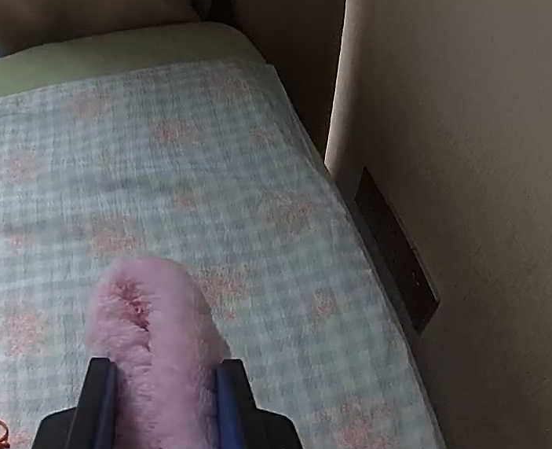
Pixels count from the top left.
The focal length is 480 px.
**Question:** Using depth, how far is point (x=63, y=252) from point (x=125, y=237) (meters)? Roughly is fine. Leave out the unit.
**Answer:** 0.06

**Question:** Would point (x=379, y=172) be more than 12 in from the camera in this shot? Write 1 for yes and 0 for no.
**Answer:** 1

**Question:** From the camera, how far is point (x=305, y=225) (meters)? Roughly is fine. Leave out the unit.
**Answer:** 0.45

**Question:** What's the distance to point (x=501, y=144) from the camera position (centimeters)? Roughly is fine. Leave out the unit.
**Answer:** 45

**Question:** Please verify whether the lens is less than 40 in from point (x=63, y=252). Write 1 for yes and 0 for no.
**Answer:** 1

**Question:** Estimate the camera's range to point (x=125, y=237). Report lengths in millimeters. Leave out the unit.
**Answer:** 431

